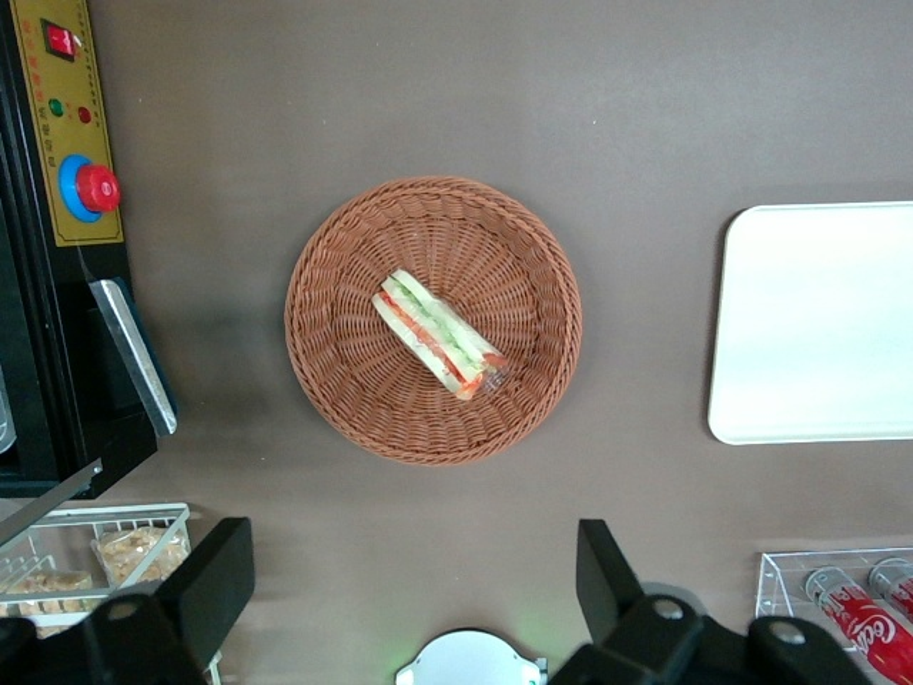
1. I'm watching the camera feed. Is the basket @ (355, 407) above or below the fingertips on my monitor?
The basket @ (355, 407) appears above the fingertips in the picture.
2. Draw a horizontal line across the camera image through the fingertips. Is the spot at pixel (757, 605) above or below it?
The spot at pixel (757, 605) appears below the fingertips in the camera image.
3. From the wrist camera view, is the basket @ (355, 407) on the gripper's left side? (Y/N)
Y
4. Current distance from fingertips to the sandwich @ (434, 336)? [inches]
roughly 13.8 in
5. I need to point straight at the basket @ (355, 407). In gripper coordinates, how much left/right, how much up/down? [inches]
Shift 3.8 in left and 3.1 in down.
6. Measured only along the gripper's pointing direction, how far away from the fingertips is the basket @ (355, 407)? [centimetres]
Close to 42.2 cm.
